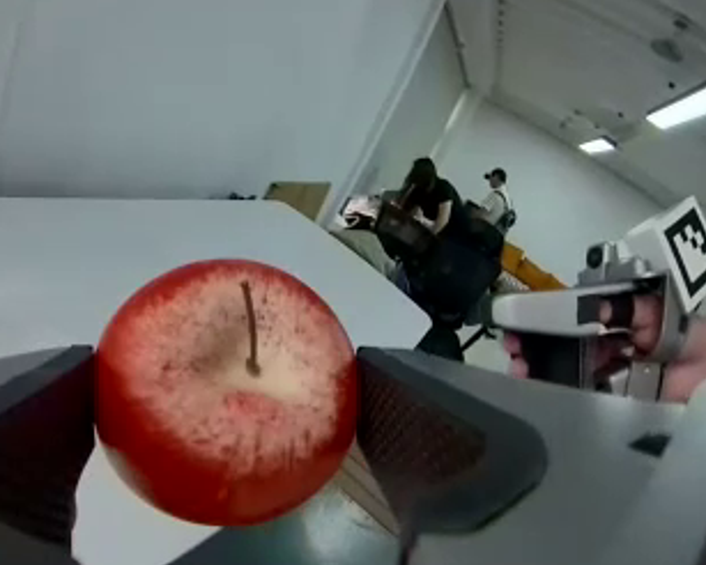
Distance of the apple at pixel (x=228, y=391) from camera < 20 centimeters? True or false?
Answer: True.
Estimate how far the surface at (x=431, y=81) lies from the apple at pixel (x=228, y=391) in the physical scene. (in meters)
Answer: ~3.570 meters.
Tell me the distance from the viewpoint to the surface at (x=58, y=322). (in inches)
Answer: ~13.0 inches.
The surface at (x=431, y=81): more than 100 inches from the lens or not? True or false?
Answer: True.
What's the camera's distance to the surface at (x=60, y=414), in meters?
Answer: ~0.059 meters.
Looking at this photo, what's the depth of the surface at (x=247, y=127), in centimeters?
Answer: ~96.3 centimeters.
